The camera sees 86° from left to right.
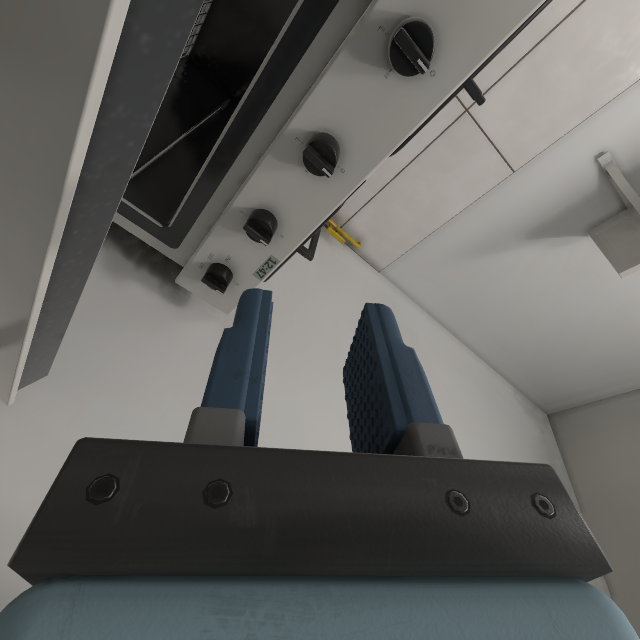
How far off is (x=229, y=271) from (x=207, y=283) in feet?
0.118

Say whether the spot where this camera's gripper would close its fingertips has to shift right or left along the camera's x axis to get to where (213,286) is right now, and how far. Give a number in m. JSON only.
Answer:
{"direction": "left", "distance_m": 0.146}

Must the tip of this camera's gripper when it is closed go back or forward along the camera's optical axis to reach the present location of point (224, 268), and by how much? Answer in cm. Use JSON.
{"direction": "forward", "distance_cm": 35.3}

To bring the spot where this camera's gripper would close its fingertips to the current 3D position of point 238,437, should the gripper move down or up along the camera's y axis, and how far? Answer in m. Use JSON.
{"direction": "down", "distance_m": 0.019}

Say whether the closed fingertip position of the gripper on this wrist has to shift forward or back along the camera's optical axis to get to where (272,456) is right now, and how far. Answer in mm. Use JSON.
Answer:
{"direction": "back", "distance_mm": 68}

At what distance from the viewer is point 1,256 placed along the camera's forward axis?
0.202 m

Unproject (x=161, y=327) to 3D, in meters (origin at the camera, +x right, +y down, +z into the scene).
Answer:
(-0.262, 0.012, 0.563)

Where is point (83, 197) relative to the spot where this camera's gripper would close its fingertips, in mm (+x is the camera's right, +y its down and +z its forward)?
(-115, -67, 38)

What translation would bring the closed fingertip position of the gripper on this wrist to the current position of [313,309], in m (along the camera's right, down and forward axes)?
(-0.013, -0.032, 0.720)

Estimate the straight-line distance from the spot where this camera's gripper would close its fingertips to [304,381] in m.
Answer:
0.597

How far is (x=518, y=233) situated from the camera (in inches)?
40.20

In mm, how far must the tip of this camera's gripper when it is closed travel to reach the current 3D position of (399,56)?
274

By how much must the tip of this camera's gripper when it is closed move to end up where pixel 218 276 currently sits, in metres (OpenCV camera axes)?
(-0.139, -0.067, 0.346)

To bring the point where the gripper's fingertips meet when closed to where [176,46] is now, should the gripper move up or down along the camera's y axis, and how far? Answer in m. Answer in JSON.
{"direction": "up", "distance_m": 0.113}

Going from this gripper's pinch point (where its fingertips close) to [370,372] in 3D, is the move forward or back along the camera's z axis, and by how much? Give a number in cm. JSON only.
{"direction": "back", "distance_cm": 2.7}

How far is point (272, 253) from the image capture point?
1.520 ft

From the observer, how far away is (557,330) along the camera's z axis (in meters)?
1.266

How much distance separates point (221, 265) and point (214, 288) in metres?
0.035

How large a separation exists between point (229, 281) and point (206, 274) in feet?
0.108

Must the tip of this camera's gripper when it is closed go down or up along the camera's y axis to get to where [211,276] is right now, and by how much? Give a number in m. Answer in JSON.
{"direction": "up", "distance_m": 0.067}
